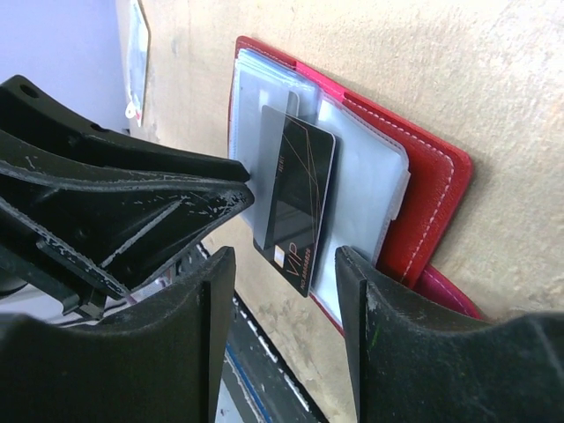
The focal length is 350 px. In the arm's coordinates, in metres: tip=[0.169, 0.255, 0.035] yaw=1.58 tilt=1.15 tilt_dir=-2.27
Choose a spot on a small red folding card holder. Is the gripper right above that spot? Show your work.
Small red folding card holder: at (439, 166)
Spot straight below the gripper: (317, 246)
Gap right in the picture ~ 0.056 m
Gap up in the picture ~ 0.041 m
Picture right, in the arm's axes = (cos(yaw), sin(yaw)) = (cos(1.58), sin(1.58)) = (-0.009, 1.000)
Picture up, in the arm's axes = (-sin(yaw), cos(yaw)) = (-1.000, -0.009)
Move = gap right * picture right + gap up * picture up = 0.056 * (-0.009, 1.000) + 0.041 * (-1.000, -0.009) = (-0.042, 0.056) m
New position = tip + move = (0.169, 0.255) + (-0.042, 0.056) = (0.127, 0.311) m
Distance to move = sqrt((-0.042)**2 + 0.056**2) = 0.070 m
Lined up (within 0.02 m)? 0.070 >= 0.02, so no
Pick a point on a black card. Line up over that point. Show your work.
Black card: at (306, 145)
Spot straight below the gripper: (317, 246)
Gap right in the picture ~ -0.005 m
Gap up in the picture ~ 0.045 m
Picture right, in the arm's axes = (cos(yaw), sin(yaw)) = (cos(1.58), sin(1.58)) = (-0.009, 1.000)
Picture up, in the arm's axes = (-sin(yaw), cos(yaw)) = (-1.000, -0.009)
Move = gap right * picture right + gap up * picture up = -0.005 * (-0.009, 1.000) + 0.045 * (-1.000, -0.009) = (-0.045, -0.005) m
New position = tip + move = (0.169, 0.255) + (-0.045, -0.005) = (0.124, 0.250) m
Distance to move = sqrt((-0.045)**2 + (-0.005)**2) = 0.045 m
Already lined up (within 0.02 m)? 0.045 >= 0.02, so no
